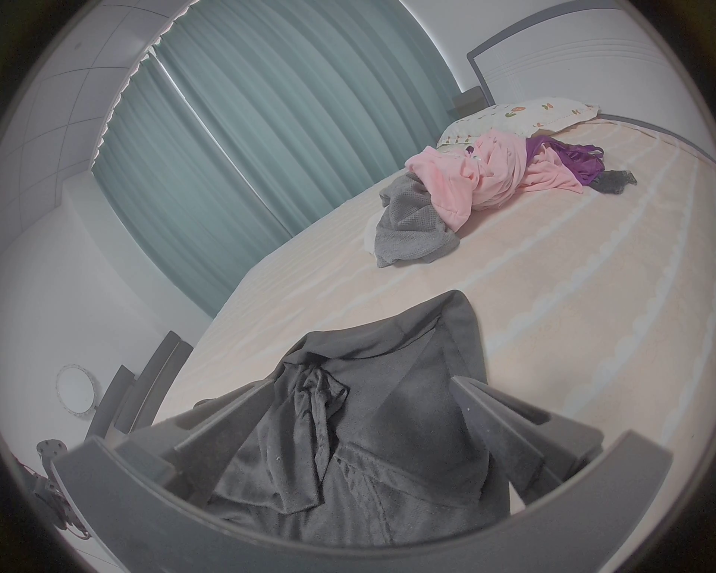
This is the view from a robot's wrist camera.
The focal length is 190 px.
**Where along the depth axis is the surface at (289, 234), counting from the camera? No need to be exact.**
The estimated depth of the surface at (289, 234) from the camera is 154 cm.

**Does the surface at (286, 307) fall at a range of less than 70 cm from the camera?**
yes

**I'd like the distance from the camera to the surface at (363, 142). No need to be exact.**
The range from the camera to the surface at (363, 142) is 115 cm.

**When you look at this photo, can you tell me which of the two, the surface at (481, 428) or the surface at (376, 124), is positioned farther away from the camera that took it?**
In this photo, of the surface at (481, 428) and the surface at (376, 124), the more distant one is the surface at (376, 124).

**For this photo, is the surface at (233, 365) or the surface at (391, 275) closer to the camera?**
In the comparison between the surface at (233, 365) and the surface at (391, 275), the closer to the camera is the surface at (391, 275).

